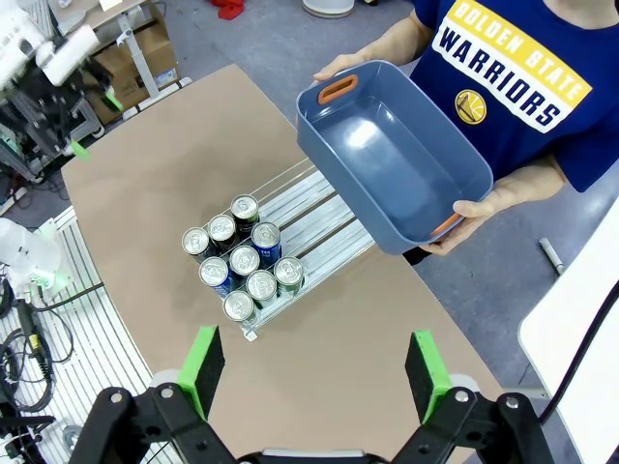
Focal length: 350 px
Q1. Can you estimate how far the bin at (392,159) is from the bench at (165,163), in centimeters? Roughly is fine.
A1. 56

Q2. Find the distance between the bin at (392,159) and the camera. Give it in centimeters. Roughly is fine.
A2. 57

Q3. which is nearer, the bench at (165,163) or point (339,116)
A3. point (339,116)

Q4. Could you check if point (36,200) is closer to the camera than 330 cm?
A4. Yes

